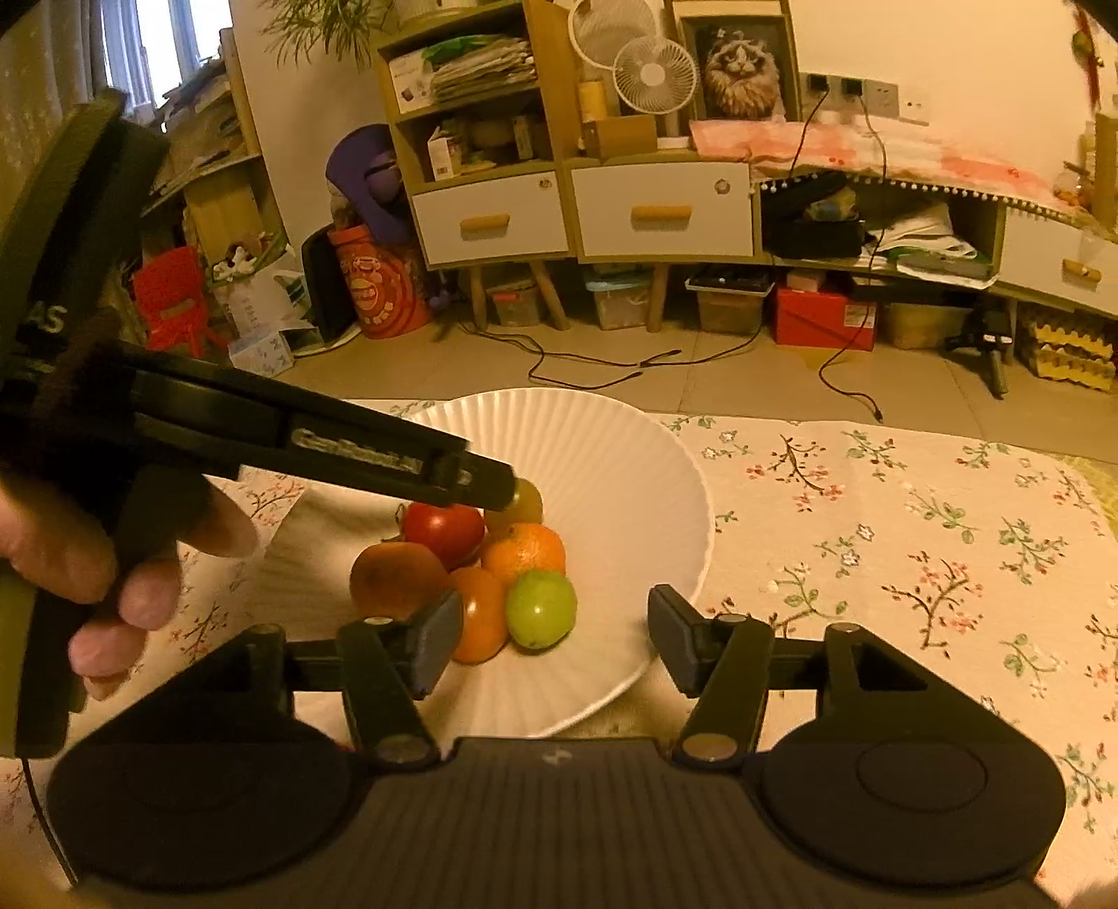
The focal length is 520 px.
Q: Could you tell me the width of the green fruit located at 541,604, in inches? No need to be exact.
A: 1 inch
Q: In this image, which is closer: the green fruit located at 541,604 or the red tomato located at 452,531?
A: the green fruit
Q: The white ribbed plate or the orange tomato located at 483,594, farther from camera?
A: the white ribbed plate
